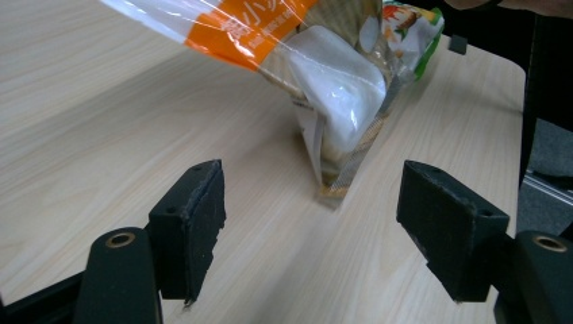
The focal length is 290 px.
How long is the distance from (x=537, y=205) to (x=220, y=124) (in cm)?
126.1

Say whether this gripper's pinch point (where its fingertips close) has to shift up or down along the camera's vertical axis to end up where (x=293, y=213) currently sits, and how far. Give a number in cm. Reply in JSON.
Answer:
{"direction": "down", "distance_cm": 2.5}

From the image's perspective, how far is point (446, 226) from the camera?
7.8cm

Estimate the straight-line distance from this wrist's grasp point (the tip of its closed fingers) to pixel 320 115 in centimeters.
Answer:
6.1

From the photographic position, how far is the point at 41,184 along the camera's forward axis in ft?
0.566

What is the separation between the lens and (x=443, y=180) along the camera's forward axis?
0.086 m

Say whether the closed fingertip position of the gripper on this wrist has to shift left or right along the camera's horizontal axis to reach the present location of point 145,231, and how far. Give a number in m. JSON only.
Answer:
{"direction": "left", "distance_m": 0.043}

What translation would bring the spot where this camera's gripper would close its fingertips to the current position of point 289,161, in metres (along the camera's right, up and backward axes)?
(-0.007, 0.008, -0.096)

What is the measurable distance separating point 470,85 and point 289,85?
0.255 meters

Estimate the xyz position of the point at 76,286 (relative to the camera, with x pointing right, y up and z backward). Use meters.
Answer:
(-0.044, -0.026, -0.061)

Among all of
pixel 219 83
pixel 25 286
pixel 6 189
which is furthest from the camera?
pixel 219 83

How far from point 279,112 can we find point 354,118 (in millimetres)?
87

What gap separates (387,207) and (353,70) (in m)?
0.092

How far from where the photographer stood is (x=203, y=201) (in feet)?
0.255

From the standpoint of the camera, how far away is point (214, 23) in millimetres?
140

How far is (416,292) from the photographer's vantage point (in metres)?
0.163

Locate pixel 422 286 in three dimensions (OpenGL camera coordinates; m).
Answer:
(0.077, -0.071, -0.165)

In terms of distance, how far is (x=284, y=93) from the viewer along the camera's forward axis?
0.844 ft

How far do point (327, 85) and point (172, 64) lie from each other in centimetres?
16.6

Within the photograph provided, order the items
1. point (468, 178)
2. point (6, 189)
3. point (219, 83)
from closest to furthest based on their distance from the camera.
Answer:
point (6, 189), point (468, 178), point (219, 83)

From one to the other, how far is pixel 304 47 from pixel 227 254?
0.123m

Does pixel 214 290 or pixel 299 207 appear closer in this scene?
pixel 214 290

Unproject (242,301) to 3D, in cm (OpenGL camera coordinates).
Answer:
(-2.2, -7.1, -14.8)

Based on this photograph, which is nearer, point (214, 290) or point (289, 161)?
point (214, 290)

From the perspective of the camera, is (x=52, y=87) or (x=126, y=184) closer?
(x=126, y=184)

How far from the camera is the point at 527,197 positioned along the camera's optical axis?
1056 mm

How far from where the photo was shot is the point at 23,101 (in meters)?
0.211
